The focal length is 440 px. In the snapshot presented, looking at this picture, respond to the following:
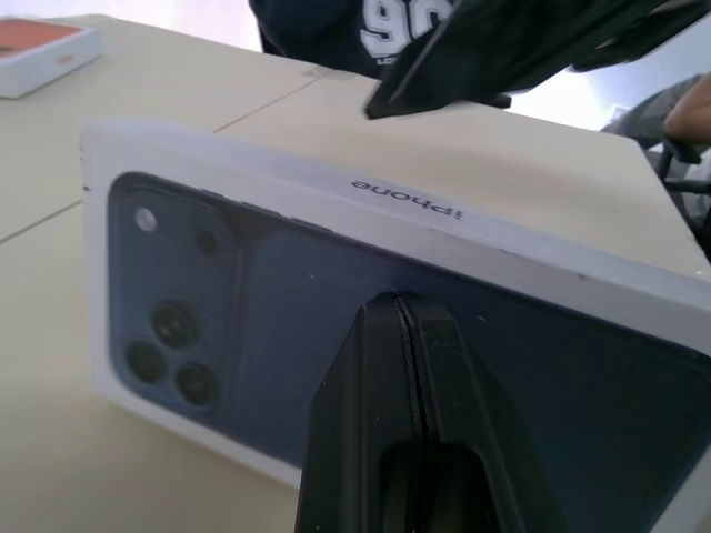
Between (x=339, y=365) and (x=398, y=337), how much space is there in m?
0.01

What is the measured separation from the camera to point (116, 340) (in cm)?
13.6

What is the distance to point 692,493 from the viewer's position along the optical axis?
0.10 meters

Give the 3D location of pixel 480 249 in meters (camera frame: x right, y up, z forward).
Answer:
(0.027, 0.004, 0.094)

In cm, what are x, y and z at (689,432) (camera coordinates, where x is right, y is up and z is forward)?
(7.2, -3.5, 9.3)

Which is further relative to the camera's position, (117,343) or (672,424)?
(117,343)

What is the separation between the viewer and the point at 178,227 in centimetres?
11.4

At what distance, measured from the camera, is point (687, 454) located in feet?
0.31

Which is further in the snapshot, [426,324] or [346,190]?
[346,190]

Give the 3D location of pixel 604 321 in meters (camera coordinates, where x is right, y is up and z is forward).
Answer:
(0.052, -0.011, 0.091)

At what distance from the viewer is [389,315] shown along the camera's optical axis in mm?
77

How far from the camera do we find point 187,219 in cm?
11.2

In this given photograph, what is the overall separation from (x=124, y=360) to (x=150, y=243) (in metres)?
0.04

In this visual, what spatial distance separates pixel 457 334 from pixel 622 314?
0.04 meters

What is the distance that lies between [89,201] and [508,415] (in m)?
0.12

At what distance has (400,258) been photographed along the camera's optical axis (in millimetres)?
100

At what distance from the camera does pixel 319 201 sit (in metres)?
0.10

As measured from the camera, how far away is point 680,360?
0.292 ft

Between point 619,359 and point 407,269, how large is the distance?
0.05m

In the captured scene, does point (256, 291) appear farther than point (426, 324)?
Yes

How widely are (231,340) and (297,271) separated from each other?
0.03m
